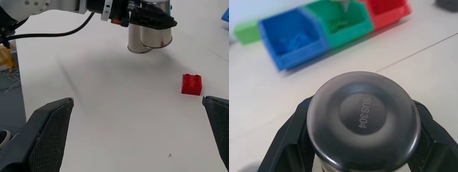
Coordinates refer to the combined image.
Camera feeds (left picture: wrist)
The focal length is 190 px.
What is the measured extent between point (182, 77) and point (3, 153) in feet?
1.095

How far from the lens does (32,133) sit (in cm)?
6.6

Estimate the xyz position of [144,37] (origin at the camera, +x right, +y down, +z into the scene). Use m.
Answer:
(0.052, -0.084, 0.333)

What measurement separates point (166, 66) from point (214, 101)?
0.293m

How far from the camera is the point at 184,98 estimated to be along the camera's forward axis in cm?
31.0

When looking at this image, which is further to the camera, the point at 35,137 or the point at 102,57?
the point at 102,57

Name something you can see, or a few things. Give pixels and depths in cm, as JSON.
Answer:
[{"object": "silver metal cup", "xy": [157, 37], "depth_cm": 32.1}]

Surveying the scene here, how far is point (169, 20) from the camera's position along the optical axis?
275mm

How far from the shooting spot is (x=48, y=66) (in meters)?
0.404

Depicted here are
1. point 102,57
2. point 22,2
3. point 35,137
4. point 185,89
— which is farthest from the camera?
point 102,57

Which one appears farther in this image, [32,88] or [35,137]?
[32,88]

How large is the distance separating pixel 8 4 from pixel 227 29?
47.5 centimetres

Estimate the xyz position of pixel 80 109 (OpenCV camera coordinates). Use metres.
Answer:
(-0.055, 0.038, 0.311)

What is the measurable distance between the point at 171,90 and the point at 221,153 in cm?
24.8

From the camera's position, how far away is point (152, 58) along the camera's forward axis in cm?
40.0

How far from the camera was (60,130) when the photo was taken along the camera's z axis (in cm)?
8.4

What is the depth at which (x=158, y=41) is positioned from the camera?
32.6 centimetres

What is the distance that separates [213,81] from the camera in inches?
13.16
